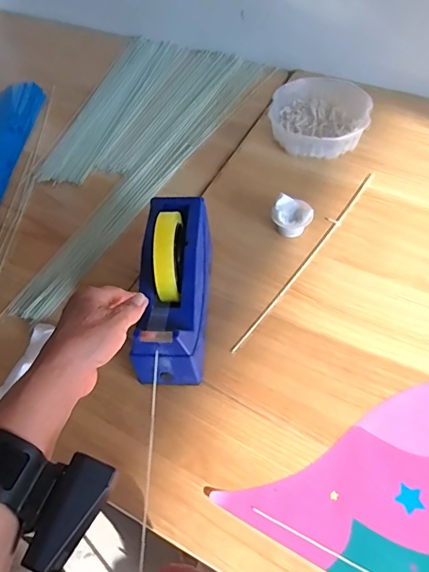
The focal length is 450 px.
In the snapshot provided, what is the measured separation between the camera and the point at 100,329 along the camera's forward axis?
0.345 m

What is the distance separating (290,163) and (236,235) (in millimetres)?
171

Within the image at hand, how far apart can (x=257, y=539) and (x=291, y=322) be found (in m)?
0.235

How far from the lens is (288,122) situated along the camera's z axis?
74.7 centimetres

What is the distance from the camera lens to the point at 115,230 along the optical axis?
25.32 inches

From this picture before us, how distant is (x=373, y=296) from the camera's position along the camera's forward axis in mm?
562

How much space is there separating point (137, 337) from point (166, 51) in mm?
726

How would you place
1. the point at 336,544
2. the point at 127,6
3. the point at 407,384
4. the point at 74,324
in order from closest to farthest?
the point at 74,324 < the point at 336,544 < the point at 407,384 < the point at 127,6

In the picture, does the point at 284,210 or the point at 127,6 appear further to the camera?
the point at 127,6

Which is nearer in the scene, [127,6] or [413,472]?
[413,472]

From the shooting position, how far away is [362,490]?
428 millimetres

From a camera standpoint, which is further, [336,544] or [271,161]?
[271,161]

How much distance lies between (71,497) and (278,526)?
21.7 cm

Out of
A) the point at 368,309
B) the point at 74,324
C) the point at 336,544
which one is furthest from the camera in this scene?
the point at 368,309

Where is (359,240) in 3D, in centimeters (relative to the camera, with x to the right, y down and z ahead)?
(19.6, -6.1, 60.9)

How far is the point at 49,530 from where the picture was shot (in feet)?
0.905

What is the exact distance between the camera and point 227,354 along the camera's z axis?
51.7 centimetres

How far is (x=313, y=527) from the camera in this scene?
0.414m

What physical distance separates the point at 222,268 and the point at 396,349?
9.17 inches

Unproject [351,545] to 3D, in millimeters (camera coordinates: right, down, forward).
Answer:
(123, 233, 404)

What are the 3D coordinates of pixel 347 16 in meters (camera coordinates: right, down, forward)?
(0.235, -0.477, 0.796)

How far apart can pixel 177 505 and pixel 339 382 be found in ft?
0.694

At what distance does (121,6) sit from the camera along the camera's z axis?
1.274 meters
